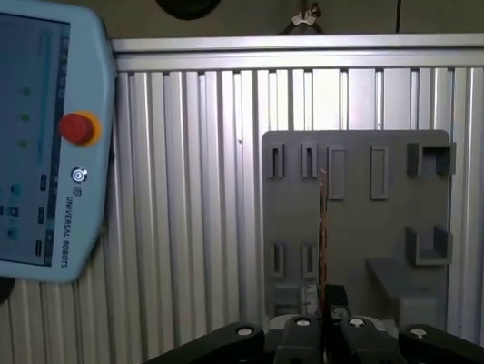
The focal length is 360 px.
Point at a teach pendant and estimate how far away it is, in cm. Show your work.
Location: (41, 146)
Opposite edges: (57, 4), (57, 281)
Size in the image = 281 - 4 = 277 px
Actual size ≈ 29.1 cm
Distance = focal length · actual size / size in the image = 360 · 29.1 / 277 = 37.8 cm
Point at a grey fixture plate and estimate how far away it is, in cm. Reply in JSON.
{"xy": [381, 219], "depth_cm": 40.2}
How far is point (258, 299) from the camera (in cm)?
41.9
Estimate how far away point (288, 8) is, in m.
1.17
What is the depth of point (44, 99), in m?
0.37
